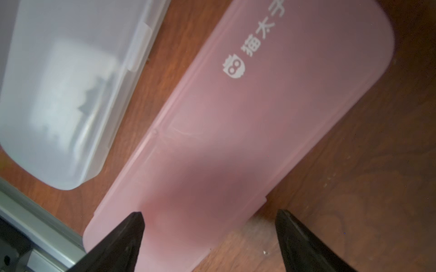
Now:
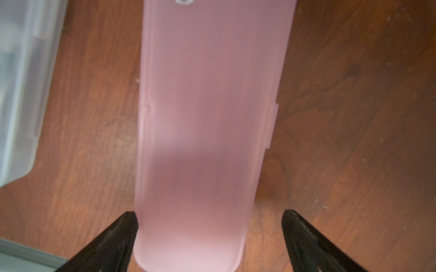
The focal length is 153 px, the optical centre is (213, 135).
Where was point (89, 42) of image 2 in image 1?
[166, 73]
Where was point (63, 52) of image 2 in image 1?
[143, 79]
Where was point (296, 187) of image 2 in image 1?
[356, 254]
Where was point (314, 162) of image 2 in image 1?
[384, 232]
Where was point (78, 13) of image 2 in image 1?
[162, 48]
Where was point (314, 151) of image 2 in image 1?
[387, 219]
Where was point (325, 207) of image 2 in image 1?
out of view
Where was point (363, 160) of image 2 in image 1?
out of view
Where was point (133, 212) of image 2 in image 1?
on the gripper
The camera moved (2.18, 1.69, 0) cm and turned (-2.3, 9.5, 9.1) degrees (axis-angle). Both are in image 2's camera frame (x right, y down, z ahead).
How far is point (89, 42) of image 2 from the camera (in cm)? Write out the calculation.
Same point in image 1: (166, 73)
Lens distortion: small, but non-square pixels can throw off triangulation
Depth ≈ 8.9 cm
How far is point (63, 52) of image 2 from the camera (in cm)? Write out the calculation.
Same point in image 1: (143, 79)
Lens distortion: small, but non-square pixels can throw off triangulation
Depth ≈ 8.9 cm
